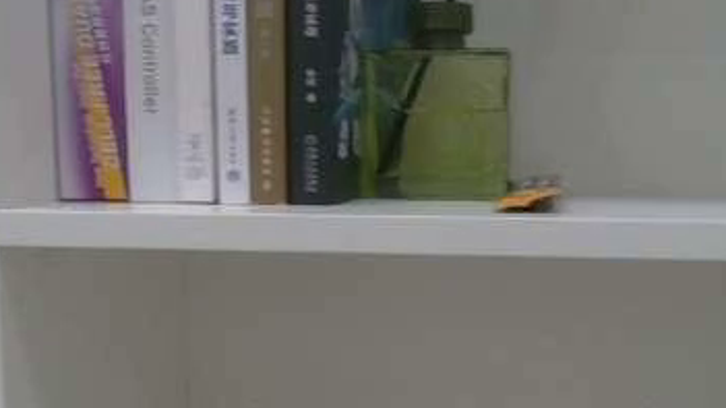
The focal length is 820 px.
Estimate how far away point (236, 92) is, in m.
0.43
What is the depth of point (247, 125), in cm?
43.4
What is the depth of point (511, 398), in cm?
62.7
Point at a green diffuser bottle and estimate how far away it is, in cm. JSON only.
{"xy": [437, 94], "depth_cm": 47.7}
